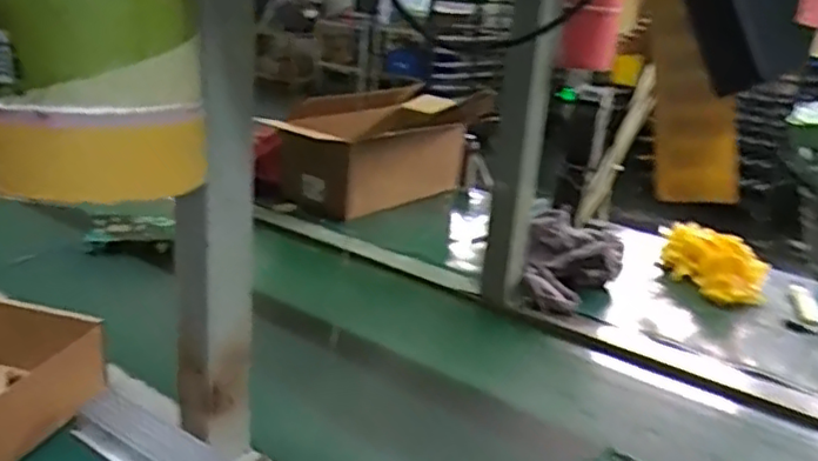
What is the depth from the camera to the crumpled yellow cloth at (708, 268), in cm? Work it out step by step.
Opposite edges: (661, 249), (765, 282)
Actual span parallel to the image plane: about 15.7 cm
Span in the image = sqrt((765 - 661)^2 + (282 - 249)^2) = 109 px
Focal length: about 710 px
Depth = focal length * actual span / span in the image = 710 * 15.7 / 109 = 102.3 cm
